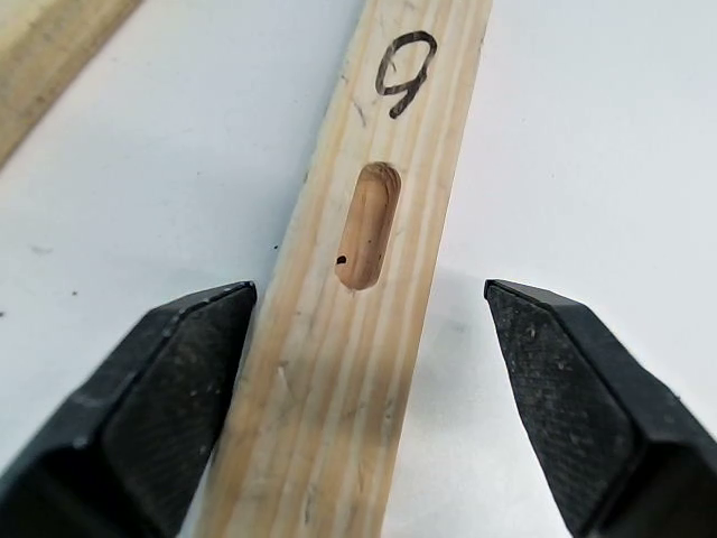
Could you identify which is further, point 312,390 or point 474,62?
point 474,62

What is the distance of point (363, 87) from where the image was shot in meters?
0.103

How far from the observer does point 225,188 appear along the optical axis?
0.371 ft

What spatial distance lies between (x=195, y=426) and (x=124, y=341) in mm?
22

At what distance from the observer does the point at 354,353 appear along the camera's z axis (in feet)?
0.288

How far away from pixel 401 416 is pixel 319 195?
6.2cm

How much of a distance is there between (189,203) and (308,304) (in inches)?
2.24

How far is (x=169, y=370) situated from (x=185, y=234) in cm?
6.0

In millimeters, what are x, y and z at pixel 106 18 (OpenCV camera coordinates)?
(-91, -92, 117)

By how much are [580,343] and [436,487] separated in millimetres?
62

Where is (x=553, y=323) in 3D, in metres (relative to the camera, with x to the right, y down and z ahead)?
(0.037, 0.008, 0.067)

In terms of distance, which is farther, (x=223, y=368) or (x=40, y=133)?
(x=40, y=133)

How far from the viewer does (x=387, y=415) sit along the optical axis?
3.29 inches

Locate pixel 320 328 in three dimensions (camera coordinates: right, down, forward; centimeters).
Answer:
(-1.1, 1.2, 8.8)

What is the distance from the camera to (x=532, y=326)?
75mm

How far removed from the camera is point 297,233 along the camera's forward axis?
92mm

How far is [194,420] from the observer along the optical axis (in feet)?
0.225

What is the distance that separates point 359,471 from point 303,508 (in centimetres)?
1.5

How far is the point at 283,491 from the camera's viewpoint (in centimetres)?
7.7

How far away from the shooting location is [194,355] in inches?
2.70
